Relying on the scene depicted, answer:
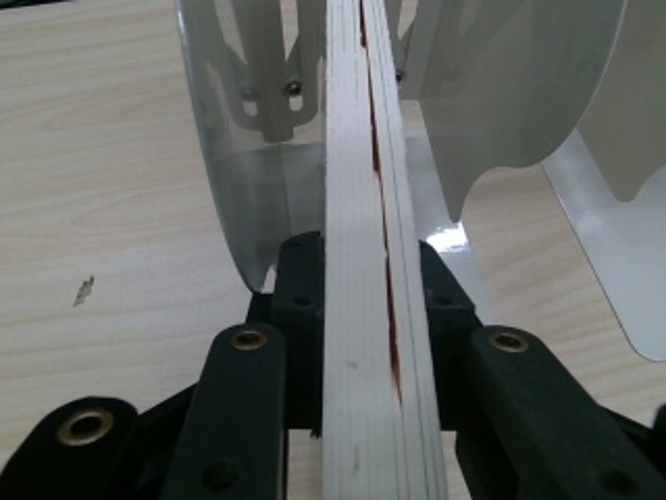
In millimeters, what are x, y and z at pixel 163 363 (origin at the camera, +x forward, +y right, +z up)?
(194, -74, -49)

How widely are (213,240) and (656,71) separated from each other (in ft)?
0.66

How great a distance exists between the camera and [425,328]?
0.249ft

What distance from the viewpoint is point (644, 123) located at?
0.19 meters

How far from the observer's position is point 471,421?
0.08 meters

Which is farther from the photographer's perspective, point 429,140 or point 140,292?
point 429,140

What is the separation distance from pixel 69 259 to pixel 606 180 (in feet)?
0.86

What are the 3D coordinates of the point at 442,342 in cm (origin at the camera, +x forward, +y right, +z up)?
(8.2, 2.0, -1.7)

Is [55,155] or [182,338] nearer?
[182,338]

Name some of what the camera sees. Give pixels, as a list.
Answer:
- white accordion book rack (519, 94)
- thin white book (365, 157)

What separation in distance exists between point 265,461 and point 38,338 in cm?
19.3

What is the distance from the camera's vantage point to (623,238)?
0.736 ft

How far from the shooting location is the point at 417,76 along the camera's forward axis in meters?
0.22

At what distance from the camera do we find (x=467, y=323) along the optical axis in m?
0.08

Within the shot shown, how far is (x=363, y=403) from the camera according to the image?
0.220 ft

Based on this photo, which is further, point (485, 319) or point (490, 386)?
point (485, 319)

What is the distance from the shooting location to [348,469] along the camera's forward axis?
0.201 ft
